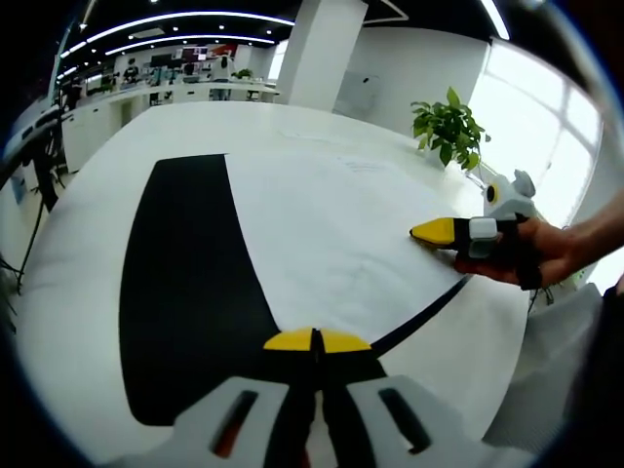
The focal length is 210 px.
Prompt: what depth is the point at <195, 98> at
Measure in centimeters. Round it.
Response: 148 centimeters.

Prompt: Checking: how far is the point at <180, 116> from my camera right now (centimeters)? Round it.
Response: 44 centimeters.

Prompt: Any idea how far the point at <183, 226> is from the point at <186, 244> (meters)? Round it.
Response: 0.02 meters.

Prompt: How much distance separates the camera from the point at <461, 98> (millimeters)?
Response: 1582 millimeters.

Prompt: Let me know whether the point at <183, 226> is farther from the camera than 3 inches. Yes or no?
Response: Yes.

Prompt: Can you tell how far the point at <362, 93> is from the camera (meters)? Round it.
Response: 2.69 meters.

